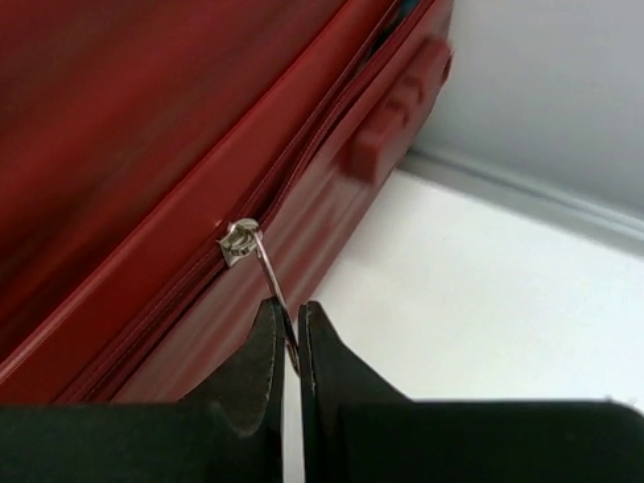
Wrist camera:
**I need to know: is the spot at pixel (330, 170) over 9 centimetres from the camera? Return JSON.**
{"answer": true}

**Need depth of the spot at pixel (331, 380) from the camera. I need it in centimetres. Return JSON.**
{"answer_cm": 9.2}

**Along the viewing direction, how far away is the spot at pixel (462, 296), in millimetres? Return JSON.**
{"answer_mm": 282}

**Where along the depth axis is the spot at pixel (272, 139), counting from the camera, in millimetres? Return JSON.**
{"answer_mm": 158}

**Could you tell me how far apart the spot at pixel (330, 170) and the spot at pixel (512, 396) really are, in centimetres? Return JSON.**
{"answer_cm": 14.0}

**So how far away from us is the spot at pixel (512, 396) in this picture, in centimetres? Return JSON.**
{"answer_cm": 24.5}

